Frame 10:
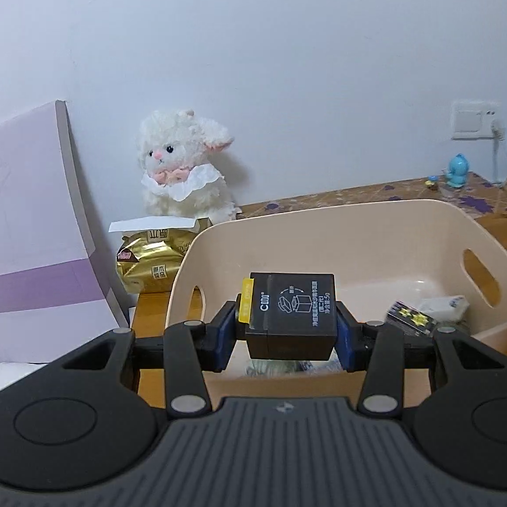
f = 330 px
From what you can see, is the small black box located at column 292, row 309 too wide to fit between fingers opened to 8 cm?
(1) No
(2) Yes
(1)
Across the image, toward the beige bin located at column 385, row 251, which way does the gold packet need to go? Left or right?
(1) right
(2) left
(1)
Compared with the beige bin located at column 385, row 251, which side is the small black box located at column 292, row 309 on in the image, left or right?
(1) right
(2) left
(2)
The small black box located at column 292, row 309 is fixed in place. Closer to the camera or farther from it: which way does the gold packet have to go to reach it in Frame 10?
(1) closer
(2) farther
(1)
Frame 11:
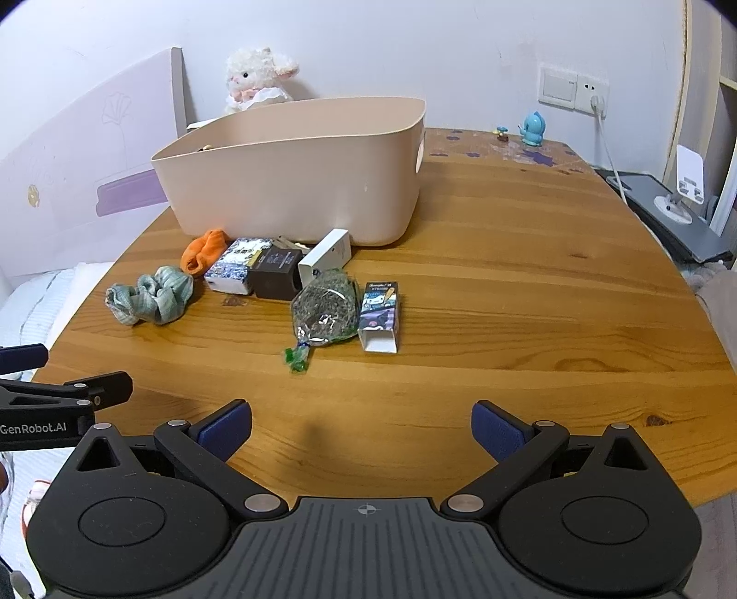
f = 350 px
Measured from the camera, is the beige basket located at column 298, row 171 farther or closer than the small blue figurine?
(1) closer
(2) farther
(1)
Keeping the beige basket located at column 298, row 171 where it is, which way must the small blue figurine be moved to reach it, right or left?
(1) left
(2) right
(1)
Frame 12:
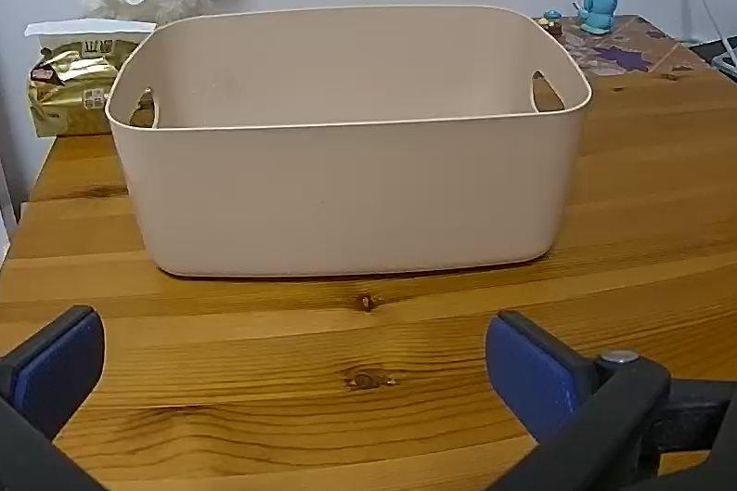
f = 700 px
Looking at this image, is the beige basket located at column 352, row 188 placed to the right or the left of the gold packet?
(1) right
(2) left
(1)
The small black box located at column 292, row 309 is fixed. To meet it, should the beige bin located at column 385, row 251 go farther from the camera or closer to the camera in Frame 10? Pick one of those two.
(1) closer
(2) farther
(1)
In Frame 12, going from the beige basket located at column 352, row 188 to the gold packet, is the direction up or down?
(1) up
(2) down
(1)
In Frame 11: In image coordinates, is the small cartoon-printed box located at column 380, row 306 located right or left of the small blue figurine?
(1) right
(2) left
(2)
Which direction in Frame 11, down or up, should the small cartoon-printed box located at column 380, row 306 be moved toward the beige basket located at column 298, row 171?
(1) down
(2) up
(2)
